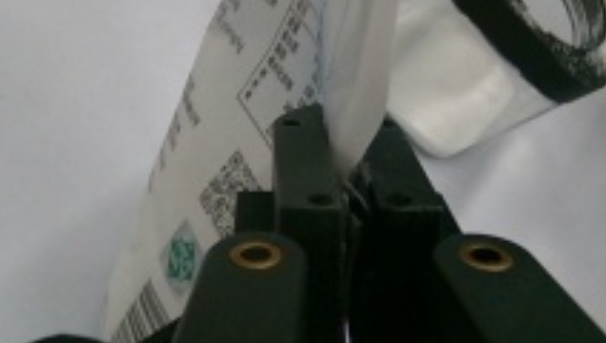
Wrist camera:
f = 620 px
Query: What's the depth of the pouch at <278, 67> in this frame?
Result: 4.9 inches
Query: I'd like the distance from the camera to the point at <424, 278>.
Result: 3.1 inches
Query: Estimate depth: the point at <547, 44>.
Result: 8.6 inches
